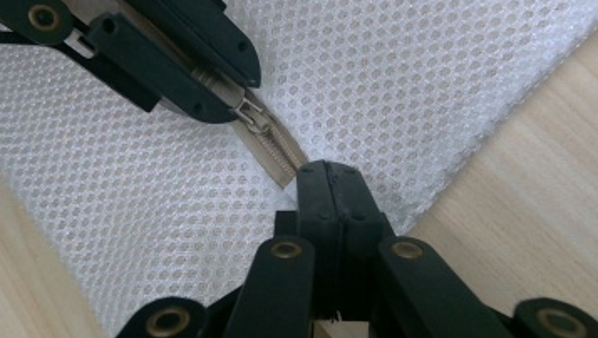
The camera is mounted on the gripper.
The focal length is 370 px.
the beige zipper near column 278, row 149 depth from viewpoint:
10 centimetres.
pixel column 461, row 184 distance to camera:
11 centimetres.
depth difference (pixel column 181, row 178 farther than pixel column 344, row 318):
3 centimetres.
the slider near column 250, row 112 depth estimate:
12 centimetres.
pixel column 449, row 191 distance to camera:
11 centimetres.
